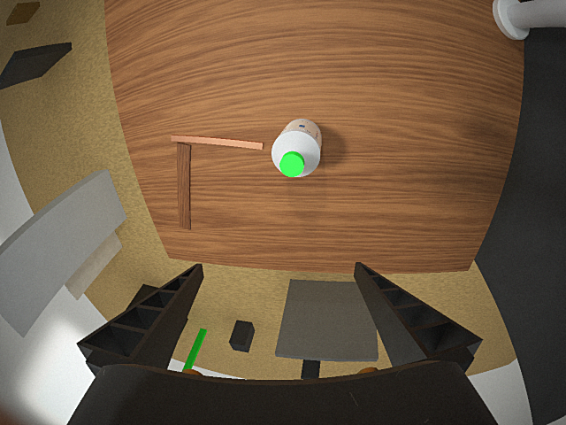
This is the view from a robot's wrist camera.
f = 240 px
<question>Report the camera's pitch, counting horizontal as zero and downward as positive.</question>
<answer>56 degrees</answer>
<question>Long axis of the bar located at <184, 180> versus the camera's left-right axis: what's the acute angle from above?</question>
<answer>78 degrees</answer>
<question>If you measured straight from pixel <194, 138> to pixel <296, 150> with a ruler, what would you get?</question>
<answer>24.5 centimetres</answer>
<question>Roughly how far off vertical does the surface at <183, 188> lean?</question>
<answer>90 degrees</answer>
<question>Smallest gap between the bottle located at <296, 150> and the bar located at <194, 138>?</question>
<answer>3.7 centimetres</answer>
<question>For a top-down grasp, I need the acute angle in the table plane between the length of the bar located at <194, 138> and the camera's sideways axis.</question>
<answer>5 degrees</answer>
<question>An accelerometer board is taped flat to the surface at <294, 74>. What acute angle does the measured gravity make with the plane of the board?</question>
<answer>90 degrees</answer>
